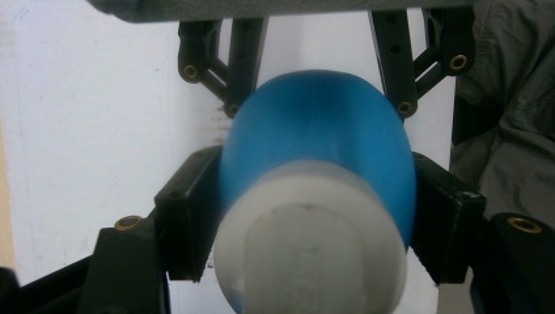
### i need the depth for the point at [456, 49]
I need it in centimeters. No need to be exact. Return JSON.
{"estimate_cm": 9}

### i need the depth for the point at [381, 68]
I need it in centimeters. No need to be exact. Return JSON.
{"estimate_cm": 10}

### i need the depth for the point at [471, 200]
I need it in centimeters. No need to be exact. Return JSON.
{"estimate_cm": 7}

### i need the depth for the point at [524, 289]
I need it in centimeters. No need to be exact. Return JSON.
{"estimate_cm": 5}

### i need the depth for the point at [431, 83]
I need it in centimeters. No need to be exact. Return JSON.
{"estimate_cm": 11}

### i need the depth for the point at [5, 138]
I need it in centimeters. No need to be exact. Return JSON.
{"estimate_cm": 33}

